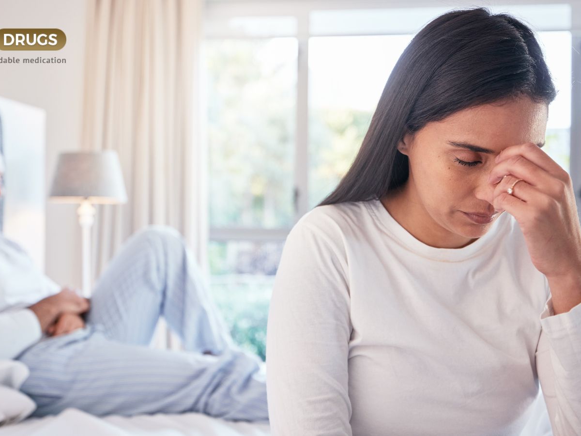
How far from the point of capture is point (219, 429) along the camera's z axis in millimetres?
1287

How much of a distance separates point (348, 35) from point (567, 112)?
1.14 metres

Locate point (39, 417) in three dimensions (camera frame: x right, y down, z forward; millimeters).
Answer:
(-608, 483, 1416)

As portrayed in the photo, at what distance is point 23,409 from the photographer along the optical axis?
1.32 metres

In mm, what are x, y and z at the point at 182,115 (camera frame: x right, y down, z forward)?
(-581, -552, 3175)

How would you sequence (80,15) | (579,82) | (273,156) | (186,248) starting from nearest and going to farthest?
(80,15) → (186,248) → (579,82) → (273,156)

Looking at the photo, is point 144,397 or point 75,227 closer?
point 144,397

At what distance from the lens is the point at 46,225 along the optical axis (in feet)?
9.77

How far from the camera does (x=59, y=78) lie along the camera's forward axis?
4.17 feet

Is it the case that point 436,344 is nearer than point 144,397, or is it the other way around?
point 436,344

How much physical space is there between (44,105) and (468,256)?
1029 mm

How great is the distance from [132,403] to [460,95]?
42.0 inches

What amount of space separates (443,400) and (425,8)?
2660 mm

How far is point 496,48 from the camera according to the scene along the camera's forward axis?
0.78 m

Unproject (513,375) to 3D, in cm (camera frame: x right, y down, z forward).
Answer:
(31, 22, 86)

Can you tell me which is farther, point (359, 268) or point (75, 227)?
point (75, 227)

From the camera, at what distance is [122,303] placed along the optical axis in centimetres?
187

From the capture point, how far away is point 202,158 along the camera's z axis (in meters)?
3.18

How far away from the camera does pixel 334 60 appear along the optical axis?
10.5 feet

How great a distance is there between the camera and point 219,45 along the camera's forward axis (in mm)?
3271

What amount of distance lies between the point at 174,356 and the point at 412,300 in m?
0.85

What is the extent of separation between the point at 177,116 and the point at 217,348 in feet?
5.52

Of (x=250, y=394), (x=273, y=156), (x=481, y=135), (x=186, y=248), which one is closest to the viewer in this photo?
(x=481, y=135)
